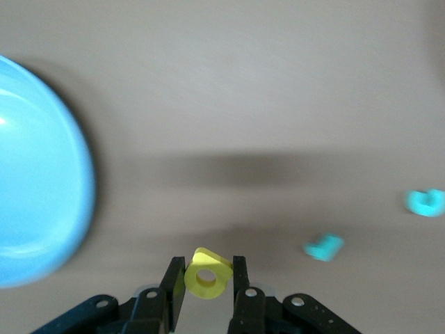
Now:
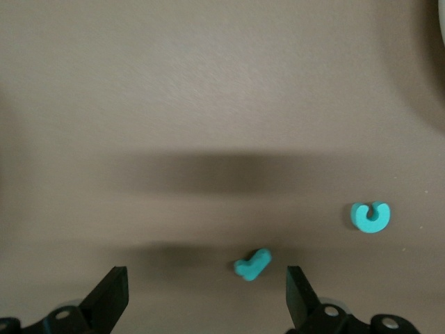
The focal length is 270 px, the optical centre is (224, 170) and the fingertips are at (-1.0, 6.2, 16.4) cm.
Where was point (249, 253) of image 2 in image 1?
[314, 236]
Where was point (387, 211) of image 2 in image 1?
[442, 197]
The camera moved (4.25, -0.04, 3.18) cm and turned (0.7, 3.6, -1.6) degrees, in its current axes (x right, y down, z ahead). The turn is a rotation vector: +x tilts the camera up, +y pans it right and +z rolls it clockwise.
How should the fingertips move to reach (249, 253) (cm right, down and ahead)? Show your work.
Match in image 1: (314, 236)
Lens distortion: small
Corrected for the turn = (314, 236) rotated by (-0.7, -3.6, 1.6) degrees = (294, 240)
Disparity in x = 294 - 249 = 45 px
Pixels from centre = 294 - 224 = 70 px
Depth = (focal length · move right - pixels from centre · move ahead) / disparity = (270 · 4.25 - 70 · 3.18) / 45 = (1147.5 - 222.6) / 45 = 924.9 / 45 = 20.6 cm
Right of the camera = (x - centre x) · depth / focal length = (249 - 224) · 20.6 / 270 = 1.9 cm
Down from the camera = (y - centre y) · depth / focal length = (253 - 170) · 20.6 / 270 = 6.3 cm
From the fingertips = (right, down, depth) - fingertips = (1.9, 6.3, 20.6) - (-1.0, 6.2, 16.4) = (2.9, 0.1, 4.2) cm
Between the fingers? no
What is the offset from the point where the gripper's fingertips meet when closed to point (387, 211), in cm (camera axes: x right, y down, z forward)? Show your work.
Match in image 1: (442, 197)
Lens distortion: small
Corrected for the turn = (442, 197) rotated by (-0.7, -3.6, 1.6) degrees = (415, 205)
Disparity in x = 415 - 387 = 28 px
Pixels from centre = 415 - 224 = 191 px
Depth = (focal length · move right - pixels from centre · move ahead) / disparity = (270 · 4.25 - 191 · 3.18) / 28 = (1147.5 - 607.38) / 28 = 540.12 / 28 = 19.3 cm
Right of the camera = (x - centre x) · depth / focal length = (387 - 224) · 19.3 / 270 = 11.7 cm
Down from the camera = (y - centre y) · depth / focal length = (211 - 170) · 19.3 / 270 = 2.9 cm
From the fingertips = (right, down, depth) - fingertips = (11.7, 2.9, 19.3) - (-1.0, 6.2, 16.4) = (12.7, -3.3, 2.9) cm
Between the fingers? no
